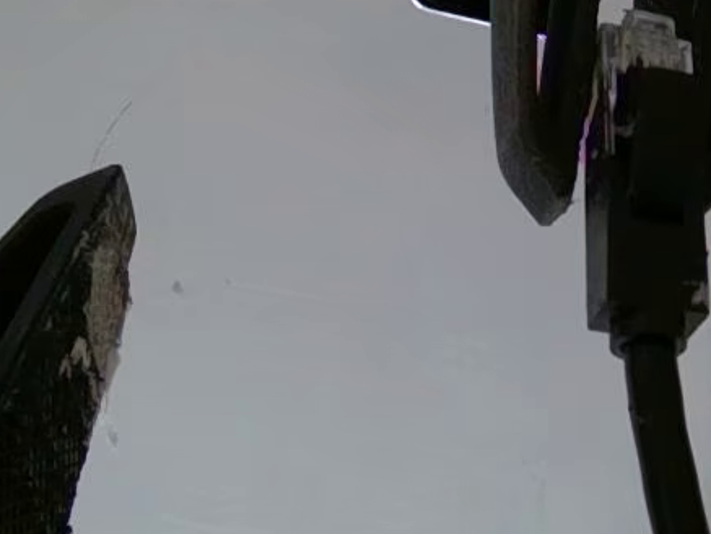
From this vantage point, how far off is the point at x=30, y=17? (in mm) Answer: 559 mm.
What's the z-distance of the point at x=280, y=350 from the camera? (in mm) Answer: 541 mm.
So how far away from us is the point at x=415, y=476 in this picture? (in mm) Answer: 539 mm.
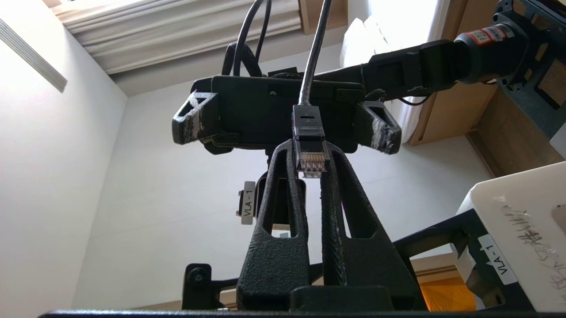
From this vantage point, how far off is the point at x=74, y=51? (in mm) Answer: 2070 mm.
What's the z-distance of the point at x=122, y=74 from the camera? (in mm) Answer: 2396 mm.
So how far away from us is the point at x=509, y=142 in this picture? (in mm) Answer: 1446 mm.
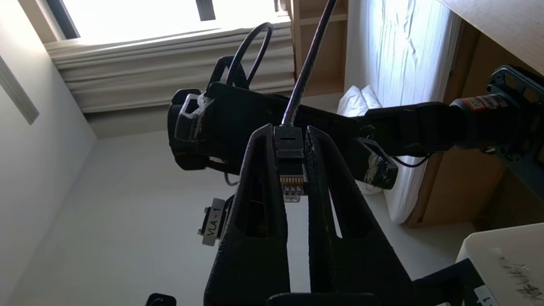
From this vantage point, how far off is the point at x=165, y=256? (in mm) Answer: 1708 mm.
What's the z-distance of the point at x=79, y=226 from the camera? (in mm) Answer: 1939 mm.
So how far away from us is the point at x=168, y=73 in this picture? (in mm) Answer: 2348 mm.
